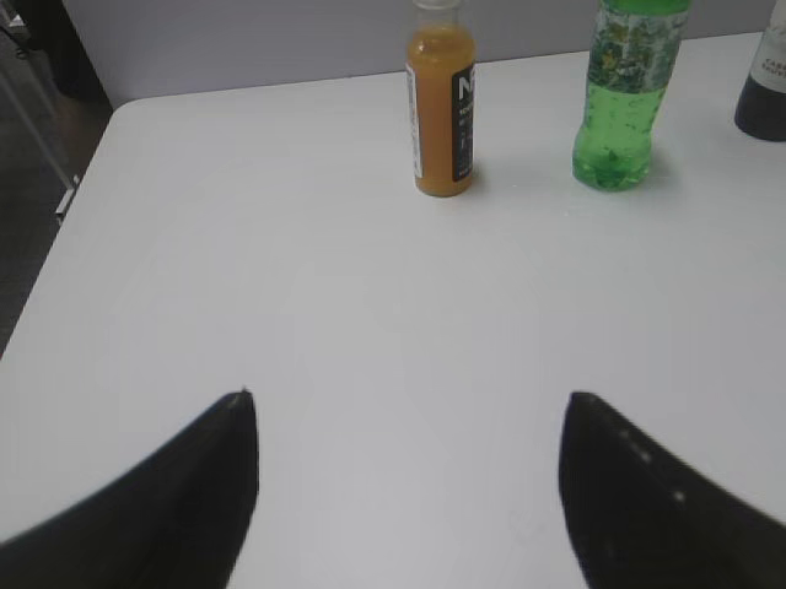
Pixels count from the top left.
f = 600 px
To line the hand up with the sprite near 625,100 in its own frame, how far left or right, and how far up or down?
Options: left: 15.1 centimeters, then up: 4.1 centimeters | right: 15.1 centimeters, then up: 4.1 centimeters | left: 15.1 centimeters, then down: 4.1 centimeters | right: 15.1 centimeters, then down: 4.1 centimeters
right: 15.1 centimeters, then up: 4.1 centimeters
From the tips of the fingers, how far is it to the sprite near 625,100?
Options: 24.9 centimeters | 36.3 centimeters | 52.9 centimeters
36.3 centimeters
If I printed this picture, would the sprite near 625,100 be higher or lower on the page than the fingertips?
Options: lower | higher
higher
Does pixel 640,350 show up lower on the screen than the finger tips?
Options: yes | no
no
